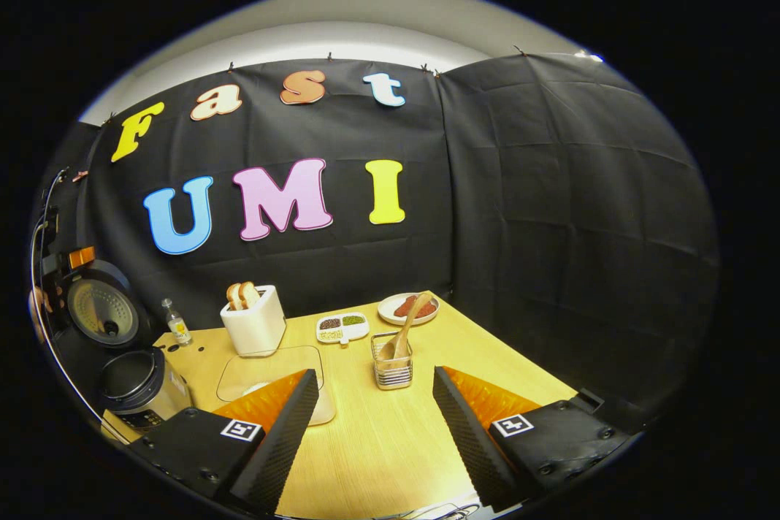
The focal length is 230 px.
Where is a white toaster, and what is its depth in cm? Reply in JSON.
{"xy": [254, 327], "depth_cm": 56.6}
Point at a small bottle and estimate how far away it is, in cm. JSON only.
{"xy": [177, 329], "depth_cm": 58.8}
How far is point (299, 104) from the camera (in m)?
0.73
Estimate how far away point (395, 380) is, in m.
0.44
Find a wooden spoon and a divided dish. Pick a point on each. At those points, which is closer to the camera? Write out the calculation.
Wooden spoon: pixel (403, 329), depth ≈ 46.8 cm
Divided dish: pixel (342, 329), depth ≈ 71.4 cm
Compare the depths: 46.8 < 71.4
Answer: wooden spoon
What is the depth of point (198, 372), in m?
0.48
